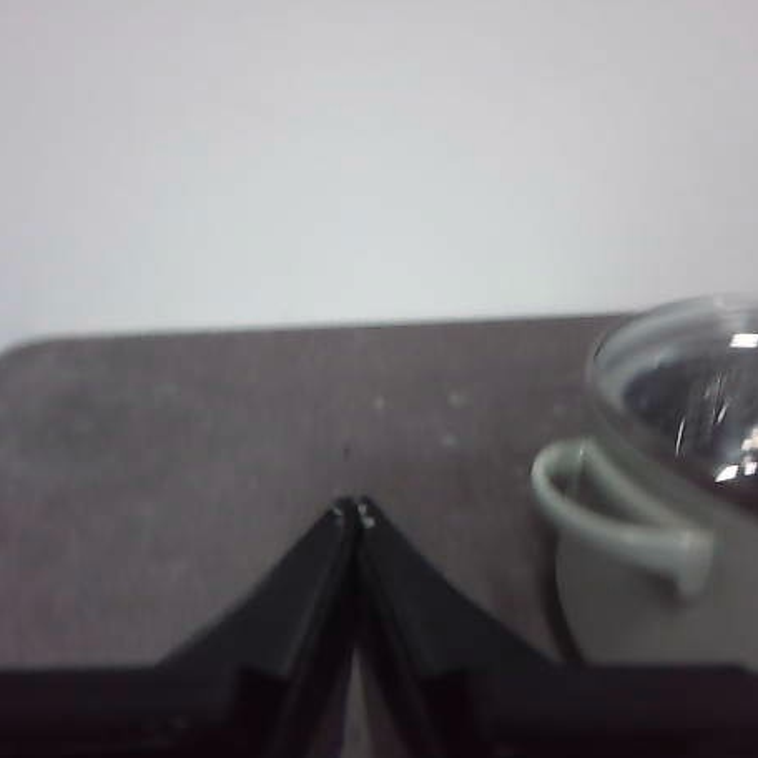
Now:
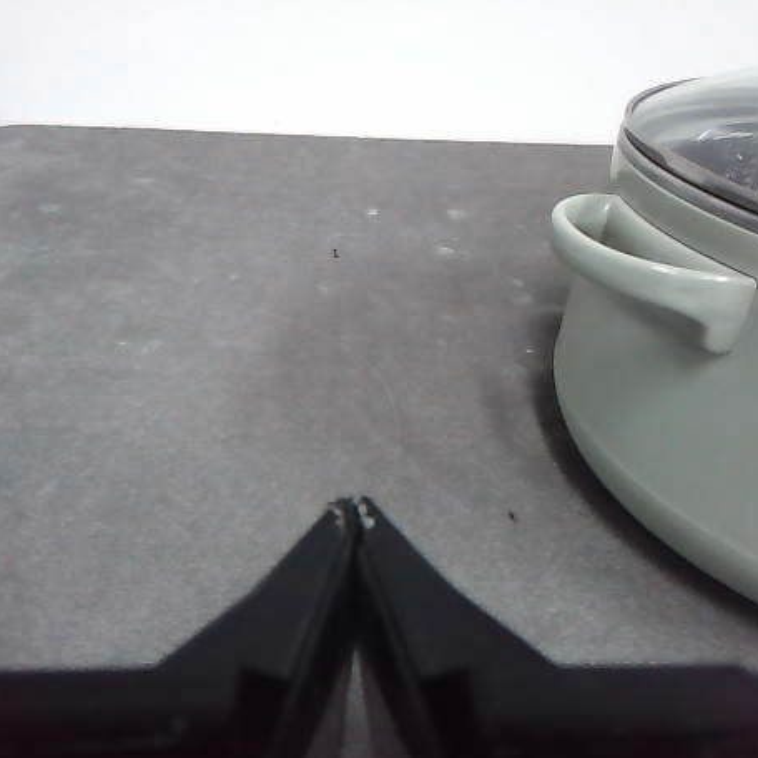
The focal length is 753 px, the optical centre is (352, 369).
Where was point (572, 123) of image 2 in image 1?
[559, 297]
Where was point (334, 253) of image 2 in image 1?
[346, 451]
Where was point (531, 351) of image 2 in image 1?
[536, 546]
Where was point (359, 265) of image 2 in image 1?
[370, 463]
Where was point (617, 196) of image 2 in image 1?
[591, 439]
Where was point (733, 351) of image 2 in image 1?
[705, 597]
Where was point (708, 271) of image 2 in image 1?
[672, 528]
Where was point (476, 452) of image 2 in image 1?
hidden
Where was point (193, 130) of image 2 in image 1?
[211, 329]
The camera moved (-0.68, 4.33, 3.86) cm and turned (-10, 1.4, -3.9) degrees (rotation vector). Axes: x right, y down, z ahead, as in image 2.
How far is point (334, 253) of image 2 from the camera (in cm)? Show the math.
Match in image 1: (346, 451)
Lens distortion: small
Without the rotation = (346, 451) rotated by (10, -1.4, 3.9) degrees = (327, 318)
Parallax in y = 318 - 253 = 65 px
Pixels from centre = 318 - 369 = -51 px
Depth = (focal length * move down - pixels from centre * move ahead) / parallax = (753 * 4.33 - (-51) * 3.86) / 65 = (3260.49 - (-196.86)) / 65 = 3457.35 / 65 = 53.2 cm
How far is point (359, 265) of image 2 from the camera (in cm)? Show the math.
Match in image 1: (370, 463)
Lens distortion: small
Without the rotation = (370, 463) rotated by (10, -1.4, 3.9) degrees = (350, 332)
Parallax in y = 332 - 265 = 67 px
Pixels from centre = 332 - 369 = -37 px
Depth = (focal length * move down - pixels from centre * move ahead) / parallax = (753 * 4.33 - (-37) * 3.86) / 67 = (3260.49 - (-142.82)) / 67 = 3403.31 / 67 = 50.8 cm
